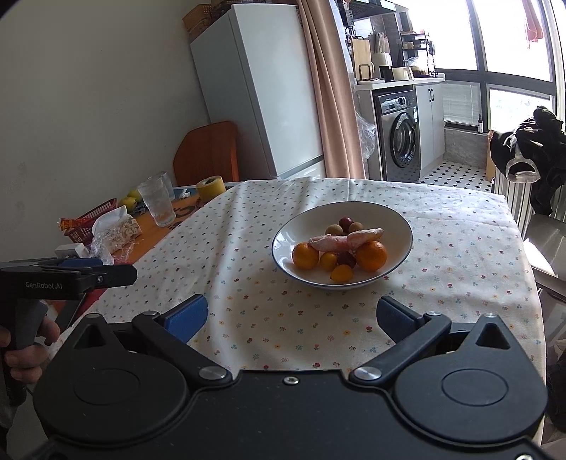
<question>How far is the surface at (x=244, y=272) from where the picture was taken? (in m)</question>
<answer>0.416 meters</answer>
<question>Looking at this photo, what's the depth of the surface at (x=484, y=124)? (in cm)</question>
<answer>194.5 centimeters</answer>
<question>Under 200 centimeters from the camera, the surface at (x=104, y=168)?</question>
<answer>yes</answer>
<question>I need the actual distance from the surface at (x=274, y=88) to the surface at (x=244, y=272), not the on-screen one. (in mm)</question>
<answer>975 millimeters</answer>
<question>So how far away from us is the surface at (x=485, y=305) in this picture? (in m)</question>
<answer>0.249 meters</answer>
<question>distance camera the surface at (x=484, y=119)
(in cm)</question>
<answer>192.3 centimeters</answer>
